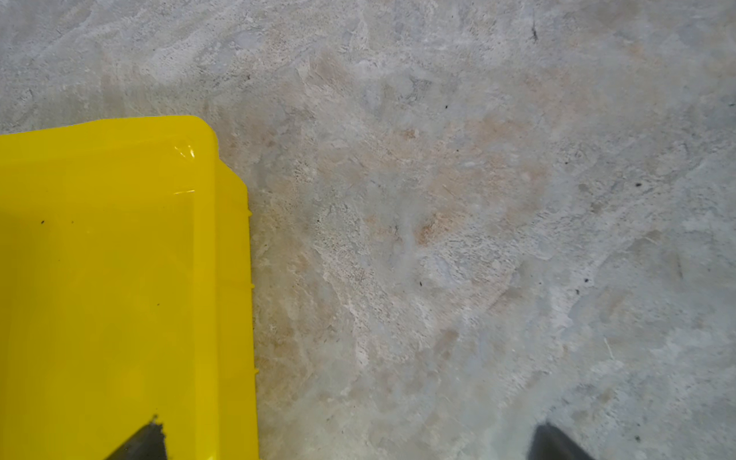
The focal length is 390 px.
what is distance between pixel (x=400, y=83) and pixel (x=665, y=383)
Give it in inches.

8.9

Say how far pixel (x=119, y=430) is from pixel (x=502, y=8). Give it in inches.

13.8

Find the distance between pixel (x=577, y=5) and the camera. Give it in inches.

10.3

